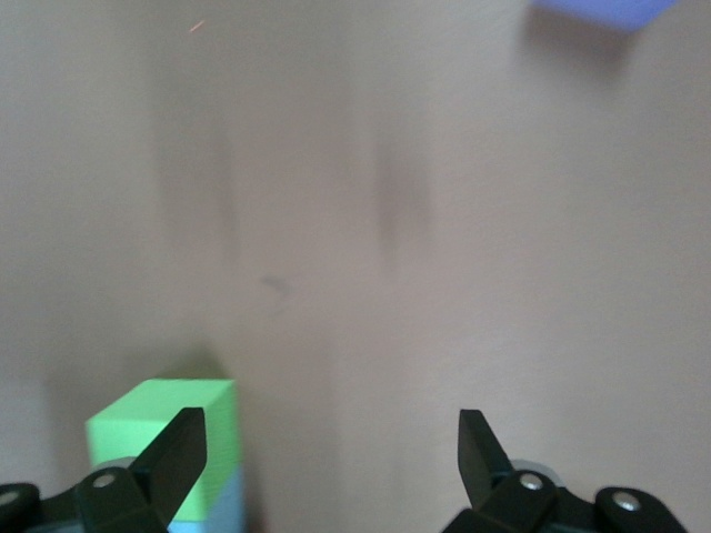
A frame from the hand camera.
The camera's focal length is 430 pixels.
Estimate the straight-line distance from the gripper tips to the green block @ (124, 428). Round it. 14 cm
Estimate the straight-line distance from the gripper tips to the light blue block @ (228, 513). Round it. 16 cm
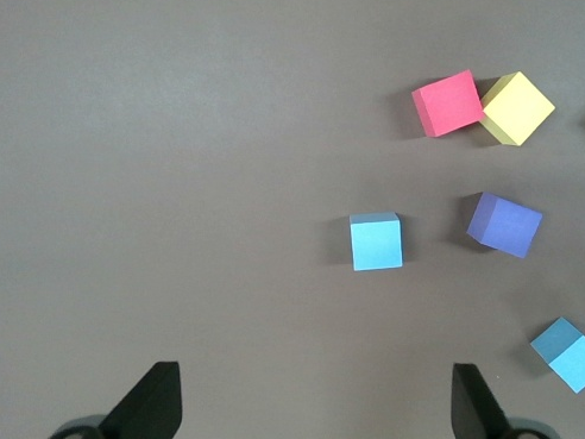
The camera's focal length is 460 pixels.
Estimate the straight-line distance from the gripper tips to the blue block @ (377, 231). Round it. 40 cm
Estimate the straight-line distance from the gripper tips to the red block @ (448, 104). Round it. 44 cm
